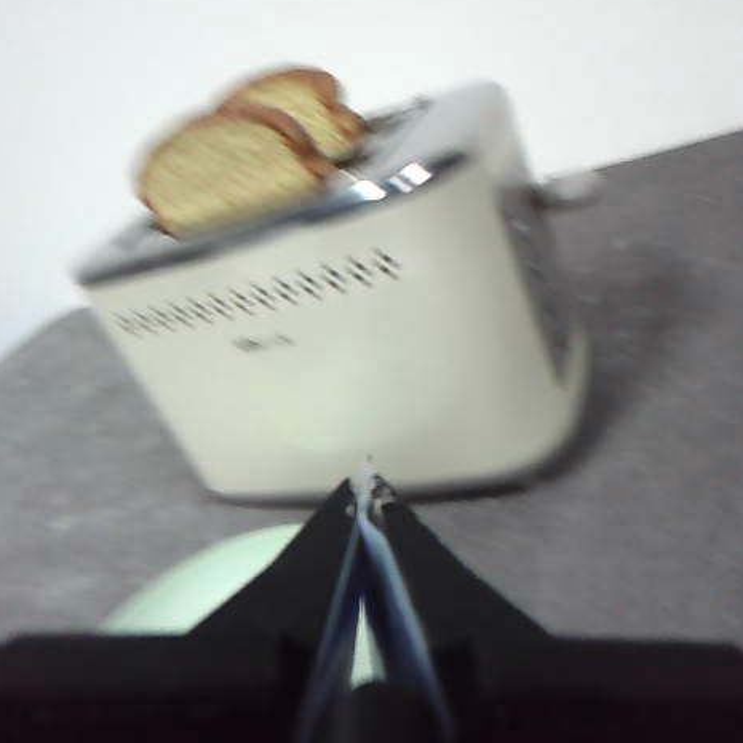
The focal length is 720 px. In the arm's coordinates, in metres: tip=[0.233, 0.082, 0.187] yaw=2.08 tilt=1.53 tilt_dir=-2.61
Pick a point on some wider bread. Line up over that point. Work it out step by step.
Wider bread: at (221, 171)
Spot straight below the gripper: below the picture
Offset right in the picture ≈ -0.059 m
Offset up in the picture ≈ 0.240 m
Picture right, in the arm's axes = (cos(yaw), sin(yaw)) = (cos(2.08), sin(2.08)) = (-0.487, 0.873)
Picture up, in the arm's axes = (-sin(yaw), cos(yaw)) = (-0.873, -0.487)
Move = offset right · picture right + offset up · picture up = -0.059 · (-0.487, 0.873) + 0.240 · (-0.873, -0.487) = (-0.181, -0.168) m
Goal = tip + move = (0.233, 0.082) + (-0.181, -0.168) = (0.052, -0.086) m
Length of the move = √((-0.181)² + (-0.168)²) = 0.247 m
Already lined up (within 0.02 m)? 0.247 ≥ 0.02, so no
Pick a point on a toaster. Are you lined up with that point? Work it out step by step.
Toaster: at (352, 361)
Spot straight below the gripper: below the picture
Offset right in the picture ≈ -0.028 m
Offset up in the picture ≈ 0.208 m
Picture right, in the arm's axes = (cos(yaw), sin(yaw)) = (cos(2.08), sin(2.08)) = (-0.487, 0.873)
Picture up, in the arm's axes = (-sin(yaw), cos(yaw)) = (-0.873, -0.487)
Move = offset right · picture right + offset up · picture up = -0.028 · (-0.487, 0.873) + 0.208 · (-0.873, -0.487) = (-0.168, -0.126) m
Goal = tip + move = (0.233, 0.082) + (-0.168, -0.126) = (0.065, -0.044) m
Length of the move = √((-0.168)² + (-0.126)²) = 0.210 m
Lined up (within 0.02 m)? 0.210 ≥ 0.02, so no
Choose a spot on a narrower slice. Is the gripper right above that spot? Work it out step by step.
Narrower slice: at (307, 107)
Spot straight below the gripper: below the picture
Offset right in the picture ≈ -0.015 m
Offset up in the picture ≈ 0.291 m
Picture right, in the arm's axes = (cos(yaw), sin(yaw)) = (cos(2.08), sin(2.08)) = (-0.487, 0.873)
Picture up, in the arm's axes = (-sin(yaw), cos(yaw)) = (-0.873, -0.487)
Move = offset right · picture right + offset up · picture up = -0.015 · (-0.487, 0.873) + 0.291 · (-0.873, -0.487) = (-0.247, -0.155) m
Goal = tip + move = (0.233, 0.082) + (-0.247, -0.155) = (-0.014, -0.073) m
Length of the move = √((-0.247)² + (-0.155)²) = 0.292 m
Lined up (within 0.02 m)? 0.292 ≥ 0.02, so no
